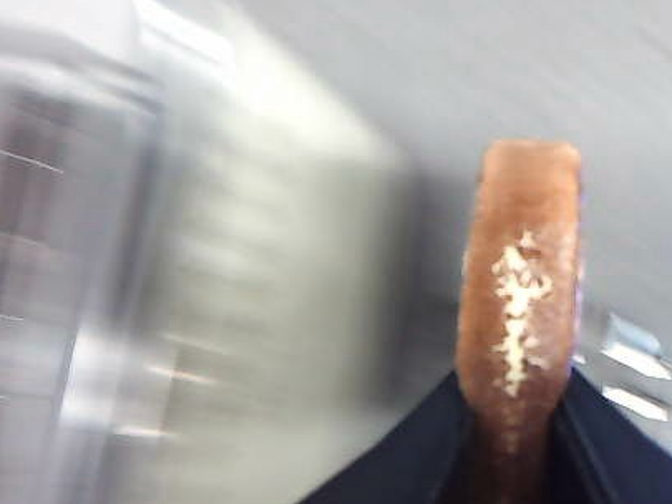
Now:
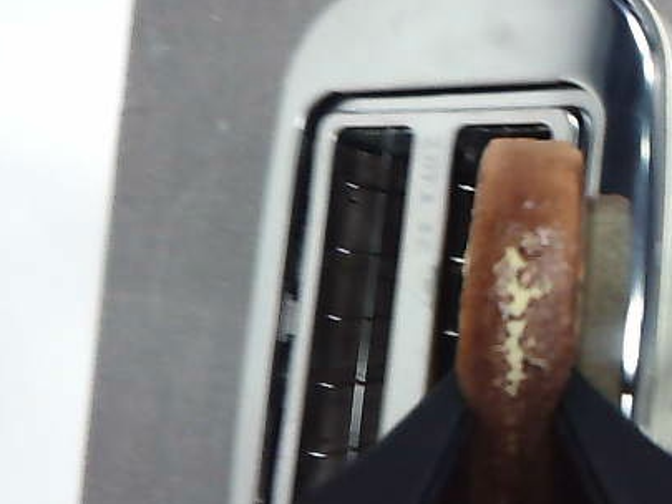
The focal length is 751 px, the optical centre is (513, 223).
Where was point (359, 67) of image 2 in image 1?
out of view
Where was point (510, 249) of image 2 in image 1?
moved
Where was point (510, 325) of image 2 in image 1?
moved
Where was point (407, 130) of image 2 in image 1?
out of view
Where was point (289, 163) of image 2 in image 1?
out of view
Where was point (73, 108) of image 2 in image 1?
out of view
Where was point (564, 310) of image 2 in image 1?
moved
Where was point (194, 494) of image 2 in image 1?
out of view
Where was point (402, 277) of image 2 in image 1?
out of view
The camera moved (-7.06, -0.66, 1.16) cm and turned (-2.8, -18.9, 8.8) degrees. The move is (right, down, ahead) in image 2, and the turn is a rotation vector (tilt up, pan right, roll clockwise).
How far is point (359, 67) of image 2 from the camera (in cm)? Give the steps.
In image 1: out of view, so can't triangulate
Estimated depth ≈ 27.1 cm
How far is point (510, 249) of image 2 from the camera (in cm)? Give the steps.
In image 1: it moved, so can't triangulate
Estimated depth ≈ 10.5 cm
